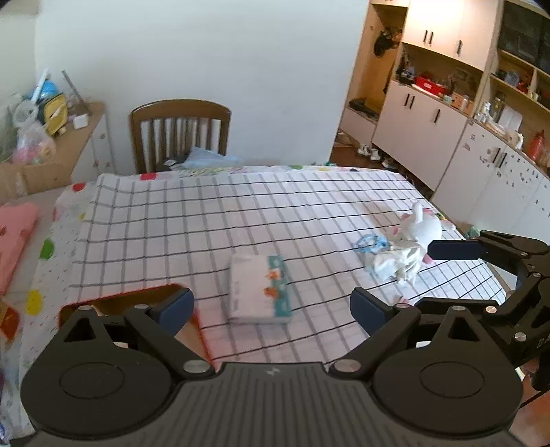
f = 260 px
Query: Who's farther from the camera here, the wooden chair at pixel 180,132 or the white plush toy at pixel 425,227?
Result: The wooden chair
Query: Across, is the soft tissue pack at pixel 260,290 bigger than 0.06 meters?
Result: Yes
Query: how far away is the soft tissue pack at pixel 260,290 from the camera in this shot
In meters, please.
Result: 0.359 meters
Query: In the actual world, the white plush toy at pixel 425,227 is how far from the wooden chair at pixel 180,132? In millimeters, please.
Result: 1052 millimeters
